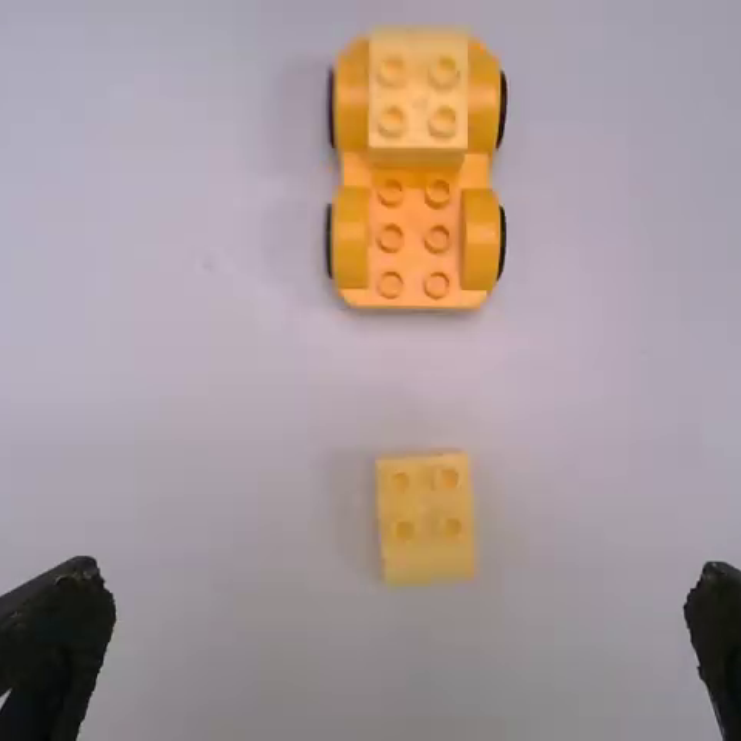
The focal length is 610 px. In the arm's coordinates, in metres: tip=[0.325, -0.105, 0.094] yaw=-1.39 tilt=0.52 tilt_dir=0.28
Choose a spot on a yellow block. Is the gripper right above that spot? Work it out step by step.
Yellow block: pixel (423, 490)
Spot straight below the gripper: (416, 498)
Offset right in the image ≈ 0.003 m
Offset up in the image ≈ 0.003 m
Image right, in the arm's axes = (cos(yaw), sin(yaw)) = (cos(-1.39), sin(-1.39)) = (0.180, -0.984)
Image up, in the arm's axes = (-sin(yaw), cos(yaw)) = (0.984, 0.180)
Move = offset right × image right + offset up × image up = 0.003 × (0.180, -0.984) + 0.003 × (0.984, 0.180) = (0.003, -0.002) m
New position = tip + move = (0.325, -0.105) + (0.003, -0.002) = (0.328, -0.107) m
Distance to move = √(0.003² + (-0.002)²) = 0.004 m
Lined up (within 0.02 m)? 0.004 < 0.02, so yes
